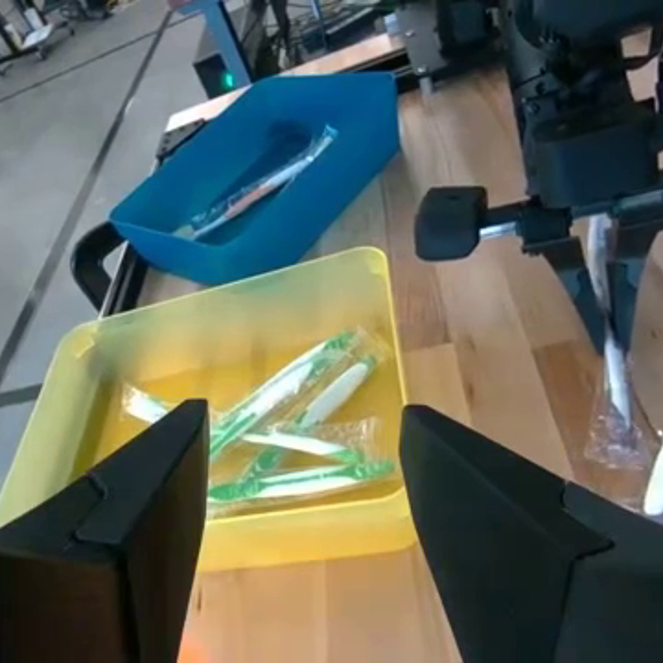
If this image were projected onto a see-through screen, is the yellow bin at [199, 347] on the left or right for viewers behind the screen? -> right
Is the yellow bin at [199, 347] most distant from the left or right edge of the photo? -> right
